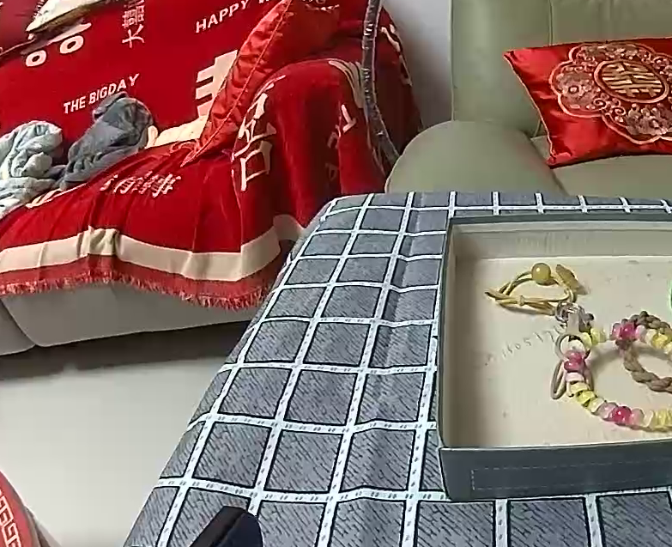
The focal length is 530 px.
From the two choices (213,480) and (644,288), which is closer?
(213,480)

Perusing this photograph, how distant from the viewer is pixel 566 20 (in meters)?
1.036

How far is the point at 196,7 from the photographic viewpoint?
1411mm

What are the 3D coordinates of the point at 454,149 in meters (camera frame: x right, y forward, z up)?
(0.170, 0.774, 0.189)

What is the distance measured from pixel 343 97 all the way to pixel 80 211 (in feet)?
2.058

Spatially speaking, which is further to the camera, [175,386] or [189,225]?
[175,386]

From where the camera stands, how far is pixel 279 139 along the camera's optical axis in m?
0.879

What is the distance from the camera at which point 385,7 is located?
1517mm

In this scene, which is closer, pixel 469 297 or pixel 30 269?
pixel 469 297

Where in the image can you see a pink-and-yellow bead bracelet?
(634, 374)

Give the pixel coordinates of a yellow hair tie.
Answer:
(533,286)

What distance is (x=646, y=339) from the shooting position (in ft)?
0.851

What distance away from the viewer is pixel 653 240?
1.100 feet

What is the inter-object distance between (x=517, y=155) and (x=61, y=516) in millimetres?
1148

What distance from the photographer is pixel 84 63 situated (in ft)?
4.910

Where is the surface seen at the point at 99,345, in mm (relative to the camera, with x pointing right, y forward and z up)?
(-720, 1469, -181)

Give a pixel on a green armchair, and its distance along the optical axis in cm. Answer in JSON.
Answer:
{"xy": [604, 57], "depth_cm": 89.1}

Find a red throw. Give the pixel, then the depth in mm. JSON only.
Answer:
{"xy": [110, 215], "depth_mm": 1042}

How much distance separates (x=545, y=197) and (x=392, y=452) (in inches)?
12.09

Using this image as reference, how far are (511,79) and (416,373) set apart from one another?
38.04 inches

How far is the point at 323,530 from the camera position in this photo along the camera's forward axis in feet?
0.700
